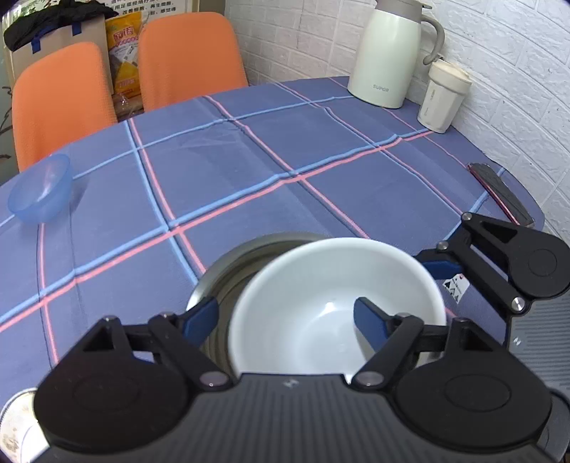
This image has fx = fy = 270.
Input: What's the distance from my viewpoint to the white thermos at pixel column 388, row 53?
A. 25.0 centimetres
B. 40.5 centimetres
C. 65.5 centimetres
Output: B
Input: Tell me the distance between pixel column 215, row 131 and the white bowl at pixel column 335, row 303.
A. 105.7 centimetres
B. 29.8 centimetres
C. 15.8 centimetres
D. 56.1 centimetres
Output: B
Input: Estimate how far from the lens the white bowl at pixel column 335, row 303 is.
A. 15.1 centimetres
B. 27.7 centimetres
Output: A
Input: Of pixel column 180, row 289 and pixel column 215, row 131, which lies nearer to the camera?
A. pixel column 180, row 289
B. pixel column 215, row 131
Output: A
Input: Can you tell if the checked tablecloth at pixel column 285, row 171 is closer to the camera than pixel column 91, row 78?
A. Yes
B. No
Output: A
Input: Pixel column 231, row 27 or pixel column 420, row 178: which one is farther away from the camera?
A. pixel column 231, row 27
B. pixel column 420, row 178
Output: A
Input: Let me check the distance from the checked tablecloth at pixel column 285, row 171 to pixel column 91, row 78.
A. 33.3 centimetres
B. 70.1 centimetres
Output: B
Input: Could you work out the distance between pixel column 180, row 289 and the white thermos at pixel column 388, row 53?
A. 6.0 centimetres
B. 25.6 centimetres
C. 52.9 centimetres
D. 12.3 centimetres
Output: C
